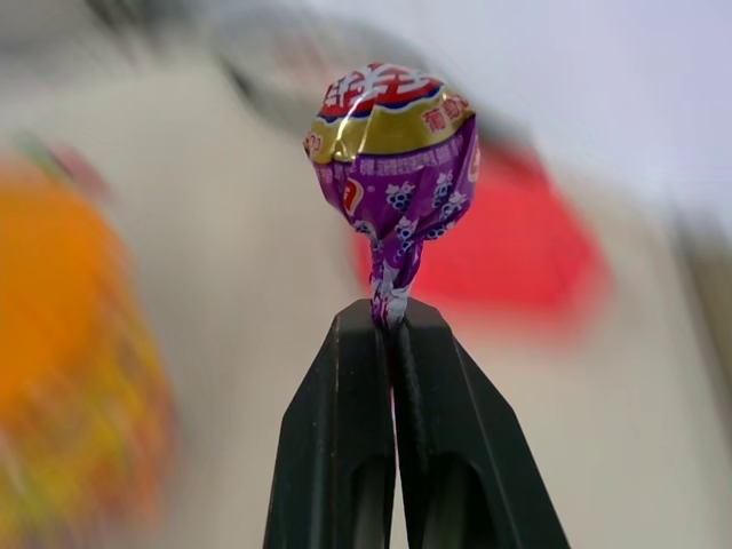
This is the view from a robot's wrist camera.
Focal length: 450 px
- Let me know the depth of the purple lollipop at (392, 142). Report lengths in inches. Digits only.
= 2.9
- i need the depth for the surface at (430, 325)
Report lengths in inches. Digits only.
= 3.2
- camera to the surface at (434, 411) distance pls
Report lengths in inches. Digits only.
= 2.5
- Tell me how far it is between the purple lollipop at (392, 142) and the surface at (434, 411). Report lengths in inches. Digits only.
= 1.7
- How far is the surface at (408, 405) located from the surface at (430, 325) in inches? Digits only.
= 0.8
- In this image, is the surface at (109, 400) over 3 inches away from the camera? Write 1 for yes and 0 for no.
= 1
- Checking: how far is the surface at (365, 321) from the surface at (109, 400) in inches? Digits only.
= 5.4
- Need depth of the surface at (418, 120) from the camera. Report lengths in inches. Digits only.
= 2.9
